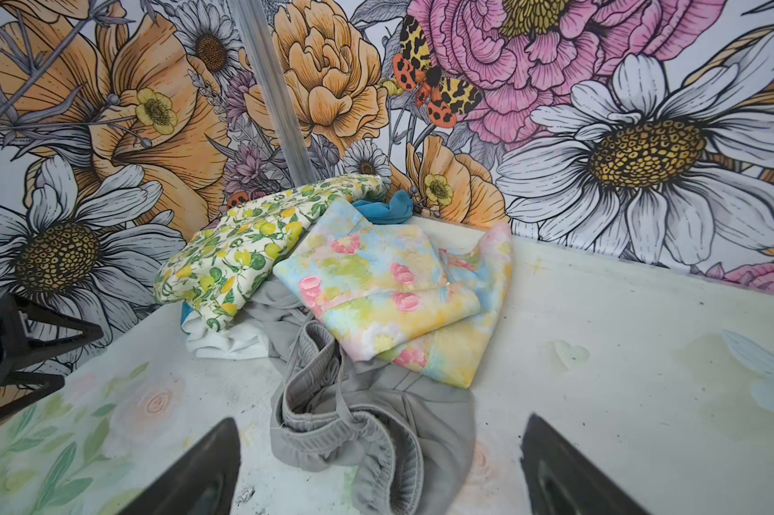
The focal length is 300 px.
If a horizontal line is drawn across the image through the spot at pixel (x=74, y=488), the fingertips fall above it.
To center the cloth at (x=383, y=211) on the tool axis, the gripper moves 0.9 centimeters right and 6.2 centimeters down.
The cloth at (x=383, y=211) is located 40.0 centimeters from the end effector's fingertips.
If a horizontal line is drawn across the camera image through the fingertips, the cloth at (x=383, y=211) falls above it.
